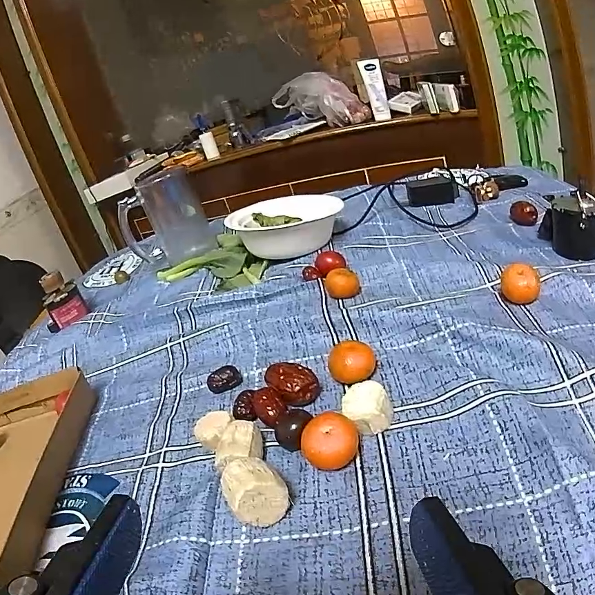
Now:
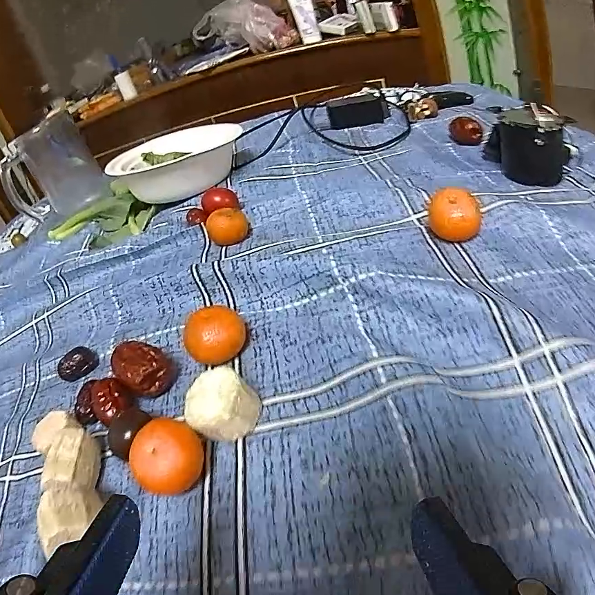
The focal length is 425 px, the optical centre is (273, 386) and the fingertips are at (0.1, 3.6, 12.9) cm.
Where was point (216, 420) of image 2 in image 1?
[370, 415]
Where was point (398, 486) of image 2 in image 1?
[496, 459]
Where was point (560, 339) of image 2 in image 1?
out of view
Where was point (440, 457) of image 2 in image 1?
[523, 440]
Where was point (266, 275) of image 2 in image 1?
[385, 322]
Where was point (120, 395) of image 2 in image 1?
[279, 400]
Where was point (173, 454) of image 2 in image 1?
[343, 436]
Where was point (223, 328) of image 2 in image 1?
[362, 357]
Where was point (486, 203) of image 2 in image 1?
[542, 274]
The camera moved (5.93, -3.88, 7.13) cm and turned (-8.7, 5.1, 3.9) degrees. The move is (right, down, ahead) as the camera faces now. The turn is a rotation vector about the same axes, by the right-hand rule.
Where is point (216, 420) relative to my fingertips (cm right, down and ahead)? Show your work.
Match in image 1: (370, 415)
Lens distortion: small
With the camera's turn undone = (370, 415) rotated by (8.7, -5.1, -3.9) degrees = (331, 345)
Parallax in x = 331 - 216 = 115 px
Pixels from centre = 331 - 273 = 58 px
Depth = (focal length · move right - pixels from centre · move ahead) / parallax = (425 · 5.93 - 58 · 7.13) / 115 = (2520.25 - 413.54) / 115 = 2106.71 / 115 = 18.3 cm
Right of the camera = (x - centre x) · depth / focal length = (216 - 273) · 18.3 / 425 = -2.5 cm
Down from the camera = (y - centre y) · depth / focal length = (420 - 386) · 18.3 / 425 = 1.5 cm
Offset = (right, down, depth) - fingertips = (-2.5, 1.5, 18.3) - (0.1, 3.6, 12.9) = (-2.6, -2.1, 5.4) cm
Would the fingertips close on that exact spot? no
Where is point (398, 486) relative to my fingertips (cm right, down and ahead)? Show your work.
Match in image 1: (496, 459)
Lens distortion: significant, but it mostly cancels in the depth
With the camera's turn undone = (496, 459) rotated by (8.7, -5.1, -3.9) degrees = (450, 379)
Parallax in y = 379 - 486 = -107 px
Pixels from centre = 379 - 386 = -7 px
Depth = (focal length · move down - pixels from centre · move ahead) / parallax = (425 · (-3.88) - (-7) · 7.13) / (-107) = (-1649 - (-49.91)) / (-107) = -1599.09 / (-107) = 14.9 cm
Right of the camera ≈ 4.7 cm
Down from the camera ≈ 3.7 cm
Offset = (right, down, depth) - fingertips = (4.7, 3.7, 14.9) - (0.1, 3.6, 12.9) = (4.6, 0.1, 2.0) cm
Would the fingertips close on that exact spot? no
